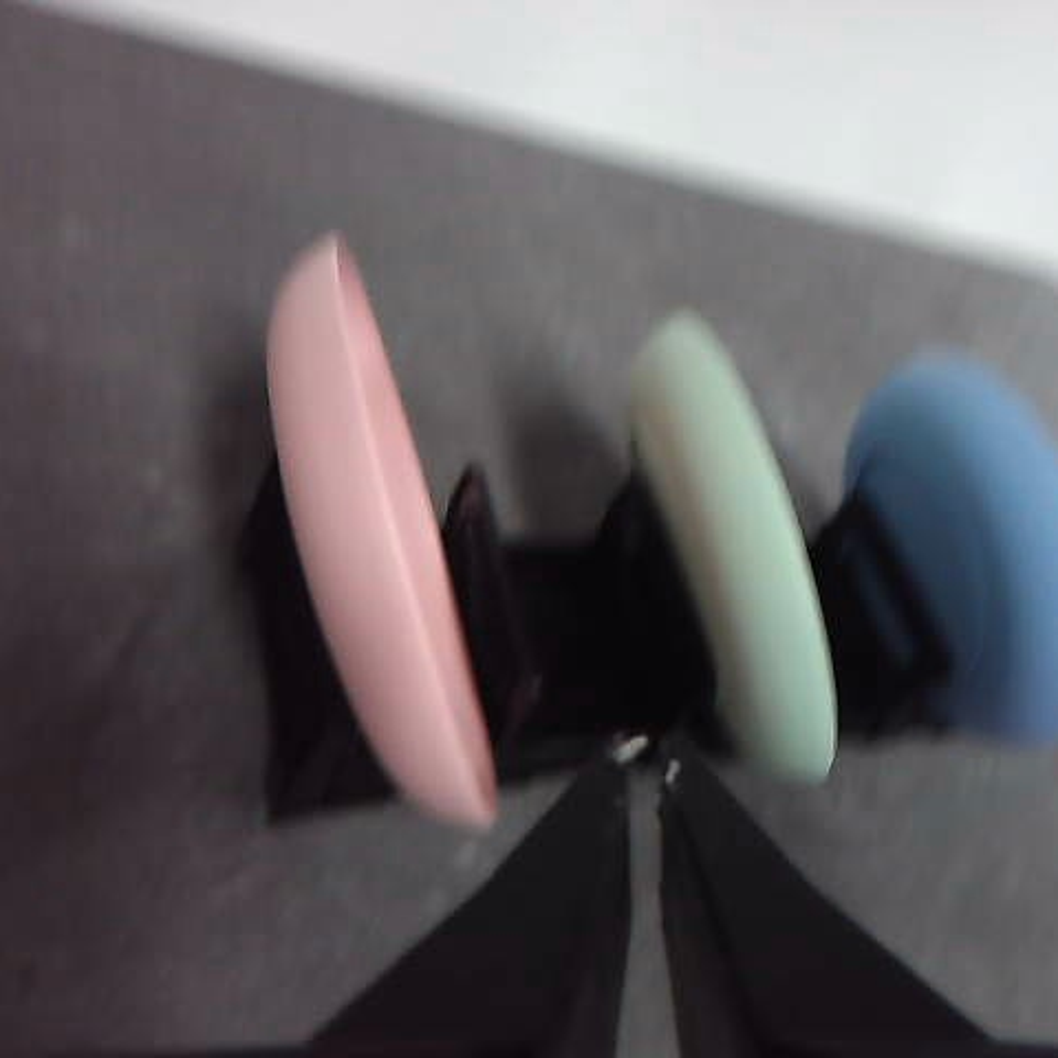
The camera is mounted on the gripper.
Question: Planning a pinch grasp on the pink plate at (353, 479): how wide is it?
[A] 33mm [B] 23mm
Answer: [A]

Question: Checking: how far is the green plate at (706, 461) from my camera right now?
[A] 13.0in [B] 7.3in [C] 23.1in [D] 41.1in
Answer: [A]

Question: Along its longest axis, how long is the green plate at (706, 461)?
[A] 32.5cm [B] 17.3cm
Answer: [B]

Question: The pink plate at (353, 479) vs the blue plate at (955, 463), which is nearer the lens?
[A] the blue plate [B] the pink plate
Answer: [B]

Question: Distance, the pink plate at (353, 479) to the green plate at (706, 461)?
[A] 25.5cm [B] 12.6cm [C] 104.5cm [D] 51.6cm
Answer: [B]

